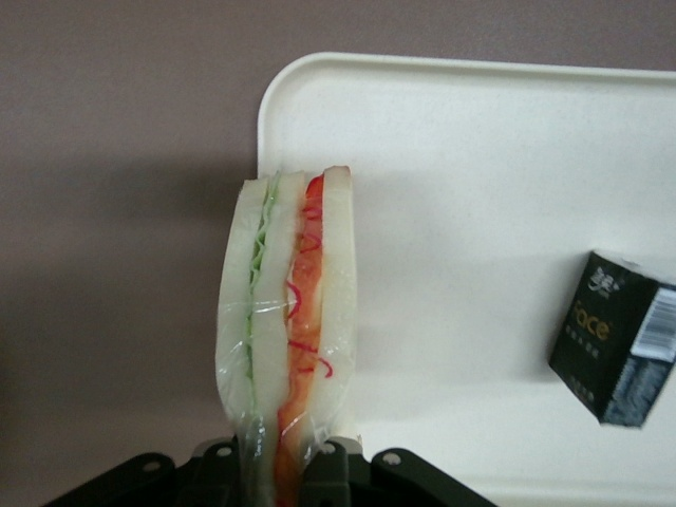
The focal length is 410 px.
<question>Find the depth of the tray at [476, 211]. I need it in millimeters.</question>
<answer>~224 millimetres.</answer>
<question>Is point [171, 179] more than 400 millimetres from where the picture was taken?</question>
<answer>Nope.</answer>
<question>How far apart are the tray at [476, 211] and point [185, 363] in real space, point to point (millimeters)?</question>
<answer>~194 millimetres.</answer>
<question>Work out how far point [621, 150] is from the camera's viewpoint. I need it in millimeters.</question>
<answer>~216 millimetres.</answer>
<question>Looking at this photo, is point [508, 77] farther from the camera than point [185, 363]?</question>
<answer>Nope.</answer>
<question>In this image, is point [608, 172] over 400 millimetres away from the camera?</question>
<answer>Nope.</answer>
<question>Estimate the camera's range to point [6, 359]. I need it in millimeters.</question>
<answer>~250 millimetres.</answer>
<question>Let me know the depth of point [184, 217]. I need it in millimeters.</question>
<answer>~226 millimetres.</answer>
